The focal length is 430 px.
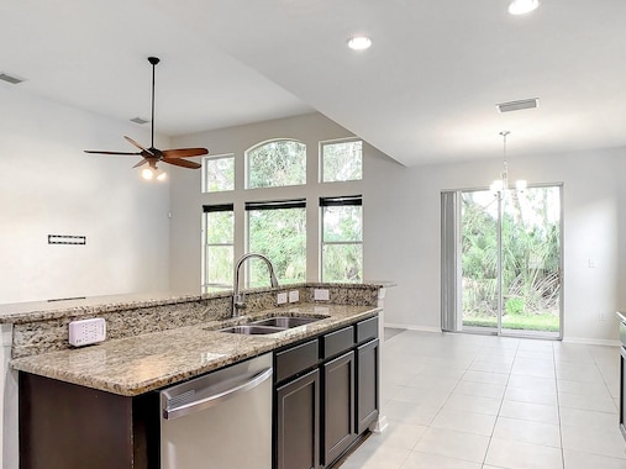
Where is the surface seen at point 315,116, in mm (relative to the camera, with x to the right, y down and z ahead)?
(51, -2076, 7659)

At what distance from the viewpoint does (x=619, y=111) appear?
4207mm

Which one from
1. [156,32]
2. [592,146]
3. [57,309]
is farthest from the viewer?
[592,146]

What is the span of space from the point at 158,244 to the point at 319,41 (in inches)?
274

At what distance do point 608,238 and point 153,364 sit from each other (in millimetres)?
6236

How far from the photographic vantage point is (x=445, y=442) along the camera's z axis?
287 centimetres

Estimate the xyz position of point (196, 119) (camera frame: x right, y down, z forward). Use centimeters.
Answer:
(-209, -208, 791)

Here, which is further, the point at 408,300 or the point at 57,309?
the point at 408,300

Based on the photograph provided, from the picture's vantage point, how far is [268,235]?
823 centimetres

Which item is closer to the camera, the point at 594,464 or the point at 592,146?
the point at 594,464

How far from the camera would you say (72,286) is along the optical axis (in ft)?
23.6

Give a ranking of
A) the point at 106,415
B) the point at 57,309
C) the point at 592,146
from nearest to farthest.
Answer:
the point at 106,415 < the point at 57,309 < the point at 592,146

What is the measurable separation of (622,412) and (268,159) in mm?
6839

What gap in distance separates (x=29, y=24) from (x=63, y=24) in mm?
384

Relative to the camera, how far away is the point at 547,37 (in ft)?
9.15

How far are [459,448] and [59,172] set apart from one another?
279 inches

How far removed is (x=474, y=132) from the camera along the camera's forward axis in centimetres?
500

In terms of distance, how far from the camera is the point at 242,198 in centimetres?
843

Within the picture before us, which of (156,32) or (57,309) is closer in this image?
(57,309)

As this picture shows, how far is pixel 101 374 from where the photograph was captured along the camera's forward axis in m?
1.40

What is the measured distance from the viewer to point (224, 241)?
28.5 ft

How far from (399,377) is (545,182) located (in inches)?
147

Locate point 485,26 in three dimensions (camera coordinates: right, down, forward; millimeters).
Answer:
(1077, -1291, 2681)
